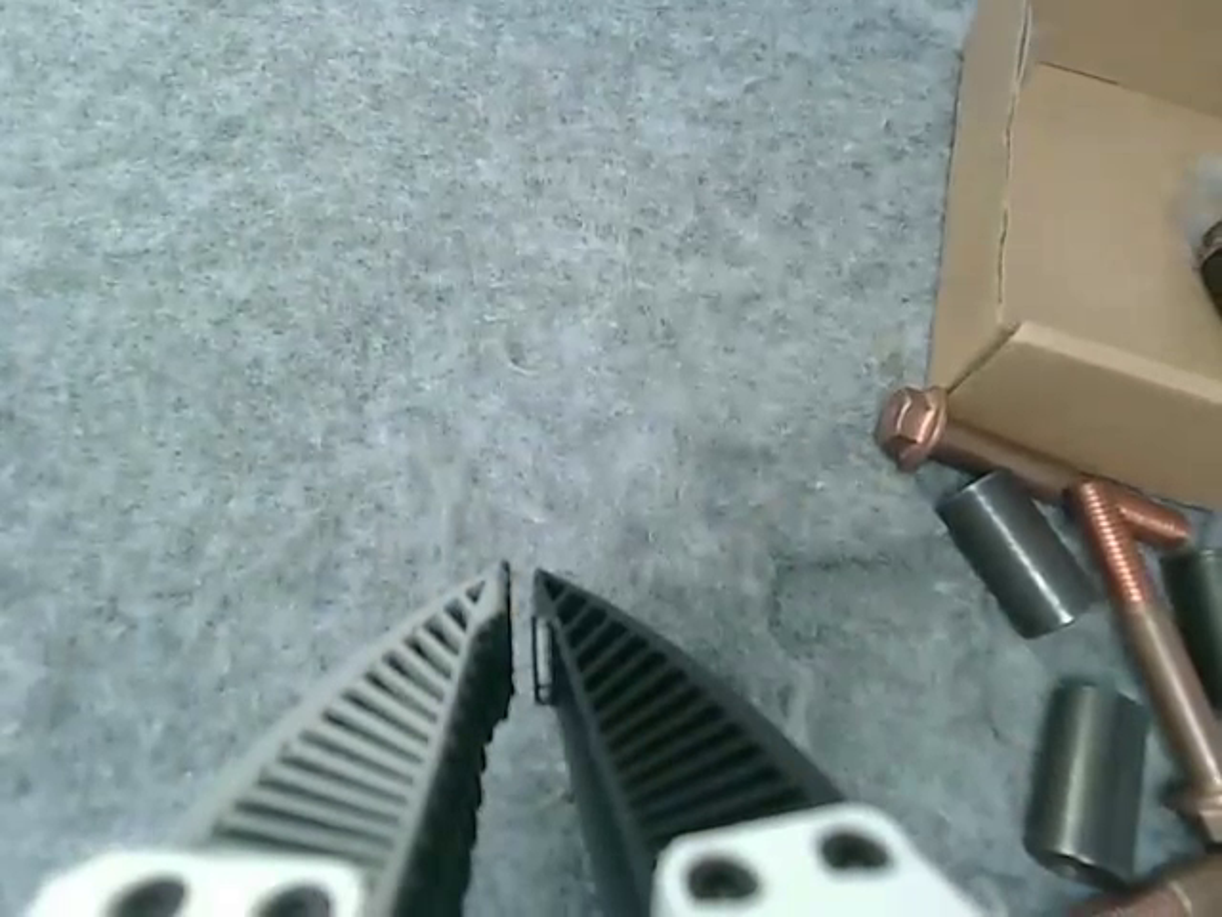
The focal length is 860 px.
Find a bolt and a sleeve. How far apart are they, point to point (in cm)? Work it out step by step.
Bolt: at (993, 449), depth ≈ 19.8 cm
Sleeve: at (1012, 554), depth ≈ 18.4 cm
Gap across the image ≈ 2.3 cm
Depth gap = 19.8 − 18.4 = 1.4 cm
Straight-line distance = √(gap across the image² + depth gap²) = √(2.3² + 1.4²) = 2.7 cm
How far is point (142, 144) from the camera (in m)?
0.210
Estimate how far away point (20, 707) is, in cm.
15.4
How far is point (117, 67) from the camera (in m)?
0.218
